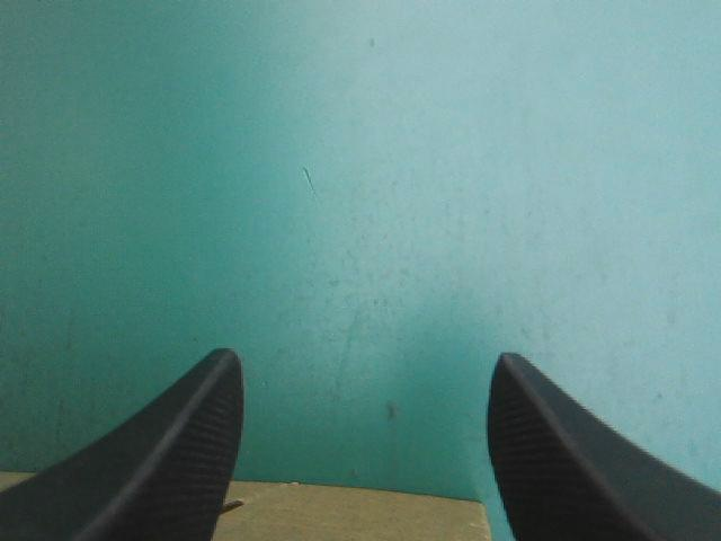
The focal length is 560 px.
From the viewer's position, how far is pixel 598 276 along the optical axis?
0.290 metres

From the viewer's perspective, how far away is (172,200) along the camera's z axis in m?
0.340

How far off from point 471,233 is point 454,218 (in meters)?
0.013

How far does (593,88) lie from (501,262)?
0.108 m

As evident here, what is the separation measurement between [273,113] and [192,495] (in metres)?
0.276

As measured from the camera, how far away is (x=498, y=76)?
1.043ft

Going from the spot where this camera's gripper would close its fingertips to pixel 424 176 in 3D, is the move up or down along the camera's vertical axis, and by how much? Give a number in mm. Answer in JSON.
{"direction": "up", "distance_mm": 71}

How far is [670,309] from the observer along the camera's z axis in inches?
11.08

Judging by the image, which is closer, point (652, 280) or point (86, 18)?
point (652, 280)

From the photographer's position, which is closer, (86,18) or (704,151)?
(704,151)

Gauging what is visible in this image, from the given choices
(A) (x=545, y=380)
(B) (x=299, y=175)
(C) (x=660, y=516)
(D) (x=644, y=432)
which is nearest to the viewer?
(C) (x=660, y=516)

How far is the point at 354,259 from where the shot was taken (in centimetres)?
31.5

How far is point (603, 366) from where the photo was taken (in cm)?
28.3

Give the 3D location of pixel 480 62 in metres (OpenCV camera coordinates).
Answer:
(0.070, -0.104, 0.321)

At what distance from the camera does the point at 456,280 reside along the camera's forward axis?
0.995 feet

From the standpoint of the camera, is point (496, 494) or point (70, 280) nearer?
point (496, 494)

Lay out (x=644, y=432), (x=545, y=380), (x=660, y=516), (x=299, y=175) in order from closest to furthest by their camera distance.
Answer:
(x=660, y=516), (x=545, y=380), (x=644, y=432), (x=299, y=175)

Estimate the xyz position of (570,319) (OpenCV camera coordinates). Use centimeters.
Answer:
(10.9, 3.9, 28.9)

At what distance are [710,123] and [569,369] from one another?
147 mm

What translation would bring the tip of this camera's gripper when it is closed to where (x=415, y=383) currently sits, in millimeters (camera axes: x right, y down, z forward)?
(29, 43, 176)

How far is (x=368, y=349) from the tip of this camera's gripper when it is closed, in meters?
0.185

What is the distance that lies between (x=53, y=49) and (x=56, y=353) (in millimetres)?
199

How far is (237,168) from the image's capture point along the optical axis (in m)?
0.337

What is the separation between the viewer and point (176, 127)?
0.348m

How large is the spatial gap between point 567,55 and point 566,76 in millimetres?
12

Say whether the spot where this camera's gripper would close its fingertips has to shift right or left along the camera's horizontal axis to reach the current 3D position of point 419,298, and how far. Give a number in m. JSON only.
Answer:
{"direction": "right", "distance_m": 0.032}

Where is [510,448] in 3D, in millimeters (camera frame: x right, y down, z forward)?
(29, 39, 106)
